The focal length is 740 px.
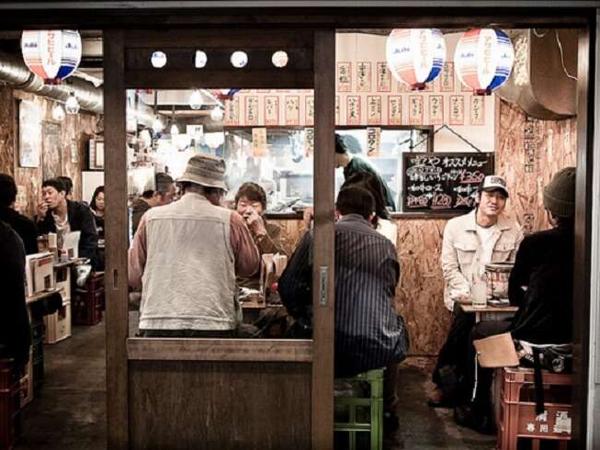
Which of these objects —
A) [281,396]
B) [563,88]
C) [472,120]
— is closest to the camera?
[281,396]

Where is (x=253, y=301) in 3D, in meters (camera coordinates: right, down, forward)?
(-0.33, 0.54, 5.24)

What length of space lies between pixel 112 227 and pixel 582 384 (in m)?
2.96

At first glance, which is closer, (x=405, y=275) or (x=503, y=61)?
(x=503, y=61)

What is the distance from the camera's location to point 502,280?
23.4 feet

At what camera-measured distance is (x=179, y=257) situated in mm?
4798

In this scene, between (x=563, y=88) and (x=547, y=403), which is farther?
(x=563, y=88)

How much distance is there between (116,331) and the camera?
15.3 ft

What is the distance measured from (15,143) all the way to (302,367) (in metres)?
9.45

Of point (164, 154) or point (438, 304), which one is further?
point (438, 304)

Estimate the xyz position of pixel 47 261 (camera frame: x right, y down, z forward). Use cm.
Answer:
(-269, 39, 789)

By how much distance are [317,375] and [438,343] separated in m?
4.74

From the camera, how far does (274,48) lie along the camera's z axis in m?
4.57

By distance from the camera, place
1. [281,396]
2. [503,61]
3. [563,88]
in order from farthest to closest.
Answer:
[563,88] → [503,61] → [281,396]

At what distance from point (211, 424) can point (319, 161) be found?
182 centimetres

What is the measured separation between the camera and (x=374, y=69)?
8954 millimetres

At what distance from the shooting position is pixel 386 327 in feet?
17.5

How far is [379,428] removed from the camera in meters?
5.29

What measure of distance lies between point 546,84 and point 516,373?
11.0 ft

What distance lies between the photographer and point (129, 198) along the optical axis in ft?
15.2

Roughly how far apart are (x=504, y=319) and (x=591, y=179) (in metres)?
2.84

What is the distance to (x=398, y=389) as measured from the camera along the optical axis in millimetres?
7912

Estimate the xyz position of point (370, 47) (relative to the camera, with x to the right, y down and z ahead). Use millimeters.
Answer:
(854, -2145, 8961)
